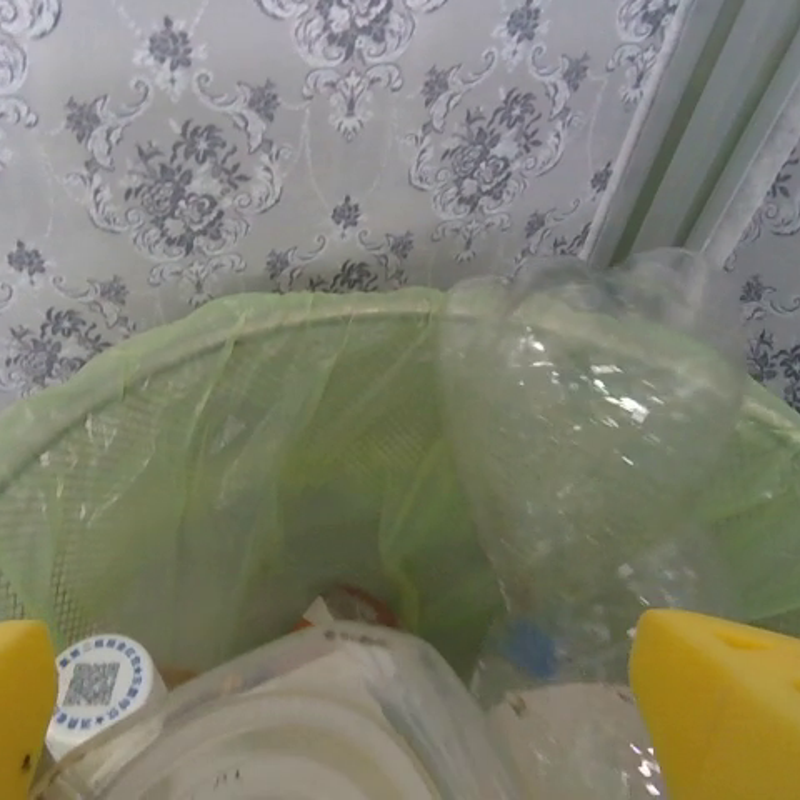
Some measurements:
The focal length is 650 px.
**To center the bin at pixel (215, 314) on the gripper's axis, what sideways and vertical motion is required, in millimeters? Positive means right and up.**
(-36, 13)

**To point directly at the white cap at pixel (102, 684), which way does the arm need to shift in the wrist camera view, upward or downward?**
down

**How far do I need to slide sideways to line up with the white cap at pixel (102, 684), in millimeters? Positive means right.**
-60

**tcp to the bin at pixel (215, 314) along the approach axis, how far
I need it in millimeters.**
114

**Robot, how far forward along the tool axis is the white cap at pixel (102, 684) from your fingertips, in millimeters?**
49

